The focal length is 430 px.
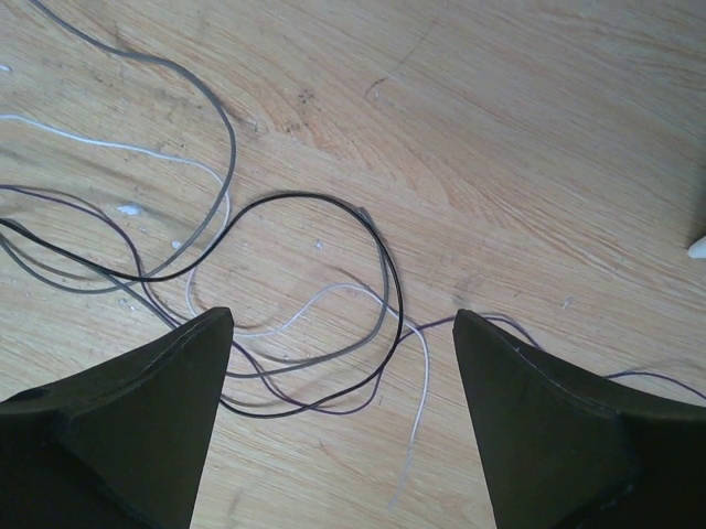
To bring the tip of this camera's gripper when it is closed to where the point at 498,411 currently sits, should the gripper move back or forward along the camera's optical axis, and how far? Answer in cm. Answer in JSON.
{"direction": "back", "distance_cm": 4.1}

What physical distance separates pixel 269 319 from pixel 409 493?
17.2 centimetres

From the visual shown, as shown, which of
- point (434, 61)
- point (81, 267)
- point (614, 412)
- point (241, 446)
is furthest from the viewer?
point (241, 446)

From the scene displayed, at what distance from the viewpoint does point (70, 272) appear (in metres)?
0.280

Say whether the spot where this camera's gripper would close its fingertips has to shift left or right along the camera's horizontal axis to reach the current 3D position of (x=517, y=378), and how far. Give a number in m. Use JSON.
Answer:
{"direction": "right", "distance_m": 0.042}

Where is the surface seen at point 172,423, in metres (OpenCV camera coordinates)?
(-0.042, 0.036, 0.098)

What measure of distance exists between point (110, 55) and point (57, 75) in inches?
1.34

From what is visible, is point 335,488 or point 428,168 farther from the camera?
point 335,488

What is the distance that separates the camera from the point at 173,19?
0.815 ft

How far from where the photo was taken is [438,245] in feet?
0.931

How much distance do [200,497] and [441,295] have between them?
9.22 inches

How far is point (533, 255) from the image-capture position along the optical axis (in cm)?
28.7

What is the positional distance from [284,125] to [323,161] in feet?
0.106

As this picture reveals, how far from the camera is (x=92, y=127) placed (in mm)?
261

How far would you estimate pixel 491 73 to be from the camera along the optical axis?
26.0 centimetres

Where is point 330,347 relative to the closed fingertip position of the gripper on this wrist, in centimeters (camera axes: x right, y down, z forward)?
(-1.2, 3.7, 14.9)

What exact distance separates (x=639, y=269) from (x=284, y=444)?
0.277m

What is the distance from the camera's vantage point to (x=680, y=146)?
27.3 centimetres

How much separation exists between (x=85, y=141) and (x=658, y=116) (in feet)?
1.119

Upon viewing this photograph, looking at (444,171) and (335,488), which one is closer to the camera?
(444,171)

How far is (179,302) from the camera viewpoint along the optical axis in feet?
0.942

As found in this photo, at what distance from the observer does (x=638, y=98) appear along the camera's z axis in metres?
0.266

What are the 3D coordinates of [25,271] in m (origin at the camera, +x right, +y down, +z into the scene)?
(-0.215, 0.003, 0.279)

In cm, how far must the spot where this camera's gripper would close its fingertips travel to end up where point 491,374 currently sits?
5.5

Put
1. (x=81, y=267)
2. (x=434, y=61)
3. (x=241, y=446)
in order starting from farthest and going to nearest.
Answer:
(x=241, y=446)
(x=81, y=267)
(x=434, y=61)

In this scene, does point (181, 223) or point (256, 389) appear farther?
point (256, 389)

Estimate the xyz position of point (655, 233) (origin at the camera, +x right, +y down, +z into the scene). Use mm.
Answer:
(200, -23, 286)
